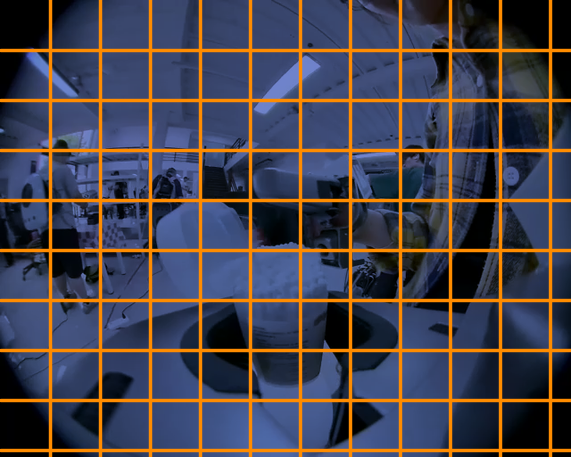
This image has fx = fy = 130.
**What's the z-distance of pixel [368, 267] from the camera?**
Maybe 145 cm.

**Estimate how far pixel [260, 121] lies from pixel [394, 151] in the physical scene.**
Close to 291 cm.

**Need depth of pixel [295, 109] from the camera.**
Maybe 160 cm.

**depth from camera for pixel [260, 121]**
Maybe 249 cm.

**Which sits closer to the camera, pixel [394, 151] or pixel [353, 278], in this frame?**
Pixel [353, 278] is closest.

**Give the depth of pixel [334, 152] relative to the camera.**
Maybe 328 cm.

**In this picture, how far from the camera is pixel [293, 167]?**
The depth is 401 cm.

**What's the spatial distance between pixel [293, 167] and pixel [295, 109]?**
Approximately 242 cm.

